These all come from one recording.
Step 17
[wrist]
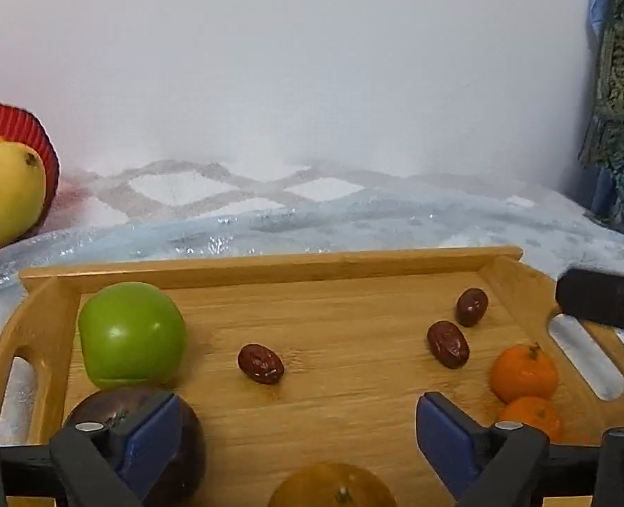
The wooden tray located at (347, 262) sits 0.371 metres from the camera.
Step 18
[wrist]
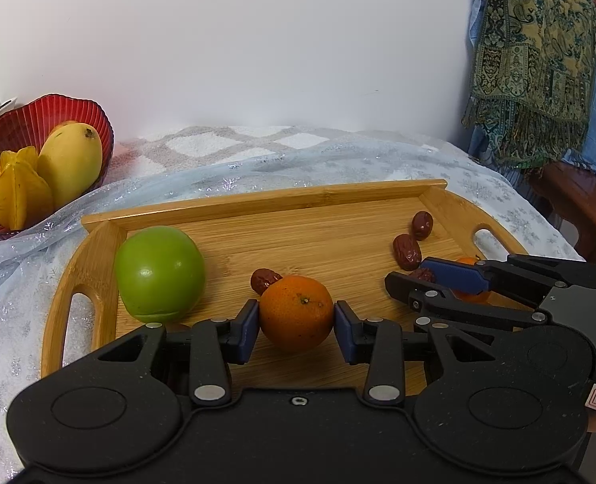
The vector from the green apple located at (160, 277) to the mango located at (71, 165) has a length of 0.189 metres.
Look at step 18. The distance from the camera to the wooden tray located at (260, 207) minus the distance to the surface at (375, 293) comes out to 0.050 metres.
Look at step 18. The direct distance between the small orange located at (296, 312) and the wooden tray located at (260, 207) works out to 0.144 metres.
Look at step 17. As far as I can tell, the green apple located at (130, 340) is 0.236 metres from the camera.
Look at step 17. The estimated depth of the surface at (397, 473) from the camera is 0.240 metres.
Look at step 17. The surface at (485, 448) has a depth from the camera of 0.100 metres.
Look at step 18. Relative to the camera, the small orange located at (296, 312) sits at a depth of 0.137 metres.
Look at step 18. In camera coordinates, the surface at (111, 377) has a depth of 0.058 metres.
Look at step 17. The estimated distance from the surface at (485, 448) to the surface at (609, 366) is 0.280 metres.
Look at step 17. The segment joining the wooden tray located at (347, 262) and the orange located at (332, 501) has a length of 0.214 metres.
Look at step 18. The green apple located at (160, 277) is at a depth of 0.147 metres.
